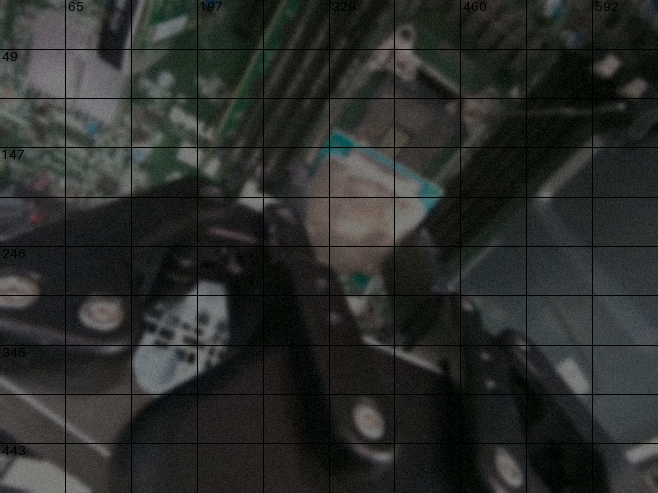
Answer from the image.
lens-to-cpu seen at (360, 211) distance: 14 cm
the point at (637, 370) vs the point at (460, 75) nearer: The point at (637, 370)
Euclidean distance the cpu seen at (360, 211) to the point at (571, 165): 16 cm
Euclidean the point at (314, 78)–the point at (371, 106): 3 cm
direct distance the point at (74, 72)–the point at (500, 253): 25 cm
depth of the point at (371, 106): 21 cm
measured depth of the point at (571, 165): 23 cm
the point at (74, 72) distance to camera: 20 cm
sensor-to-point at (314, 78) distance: 21 cm
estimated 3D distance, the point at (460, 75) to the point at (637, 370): 15 cm
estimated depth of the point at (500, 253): 25 cm
